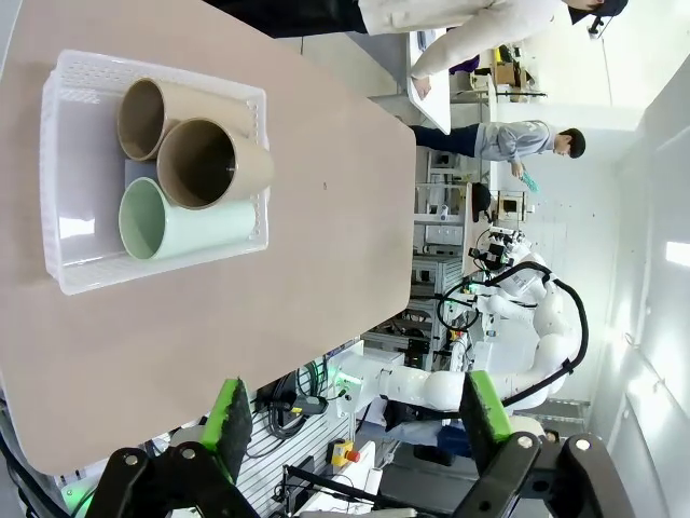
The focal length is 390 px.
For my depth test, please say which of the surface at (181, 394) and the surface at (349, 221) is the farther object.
surface at (349, 221)

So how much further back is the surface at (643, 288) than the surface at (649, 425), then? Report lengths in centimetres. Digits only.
60.6

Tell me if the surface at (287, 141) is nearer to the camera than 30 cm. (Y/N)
N

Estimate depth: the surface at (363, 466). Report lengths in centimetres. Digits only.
127.6

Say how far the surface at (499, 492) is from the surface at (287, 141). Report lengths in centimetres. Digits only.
63.2

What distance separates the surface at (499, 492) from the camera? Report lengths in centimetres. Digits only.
7.9

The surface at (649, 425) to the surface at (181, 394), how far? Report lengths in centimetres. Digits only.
338.4

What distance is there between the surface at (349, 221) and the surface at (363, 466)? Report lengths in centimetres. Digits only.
92.1

